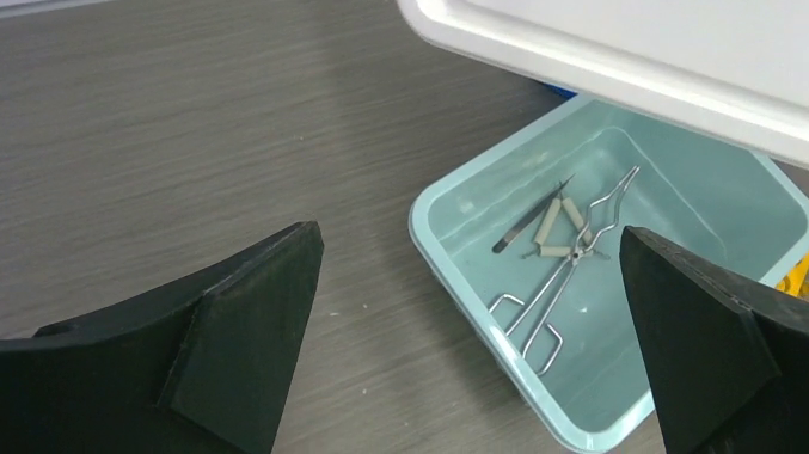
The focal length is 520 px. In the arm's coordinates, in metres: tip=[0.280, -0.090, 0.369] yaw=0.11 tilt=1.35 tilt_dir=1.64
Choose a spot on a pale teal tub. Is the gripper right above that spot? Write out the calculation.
Pale teal tub: pixel (711, 194)
Spot straight below the gripper: (414, 369)
Gap right in the picture ~ 0.277 m
Gap up in the picture ~ 0.155 m
Picture right, in the arm's axes = (cos(yaw), sin(yaw)) = (cos(0.11), sin(0.11)) = (0.994, 0.110)
Picture up, in the arm's axes = (-sin(yaw), cos(yaw)) = (-0.110, 0.994)
Move = gap right * picture right + gap up * picture up = 0.277 * (0.994, 0.110) + 0.155 * (-0.110, 0.994) = (0.258, 0.185) m
Target = tip + move = (0.280, -0.090) + (0.258, 0.185) = (0.538, 0.095) m
Length of the move = sqrt(0.258**2 + 0.185**2) = 0.317 m
Lined up (within 0.02 m)? 0.317 >= 0.02, so no
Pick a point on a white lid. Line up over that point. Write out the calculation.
White lid: pixel (761, 11)
Spot straight below the gripper: (414, 369)
Gap right in the picture ~ 0.138 m
Gap up in the picture ~ 0.120 m
Picture right, in the arm's axes = (cos(yaw), sin(yaw)) = (cos(0.11), sin(0.11)) = (0.994, 0.110)
Picture up, in the arm's axes = (-sin(yaw), cos(yaw)) = (-0.110, 0.994)
Move = gap right * picture right + gap up * picture up = 0.138 * (0.994, 0.110) + 0.120 * (-0.110, 0.994) = (0.124, 0.134) m
Target = tip + move = (0.280, -0.090) + (0.124, 0.134) = (0.404, 0.044) m
Length of the move = sqrt(0.124**2 + 0.134**2) = 0.183 m
Already lined up (within 0.02 m)? 0.183 >= 0.02, so no
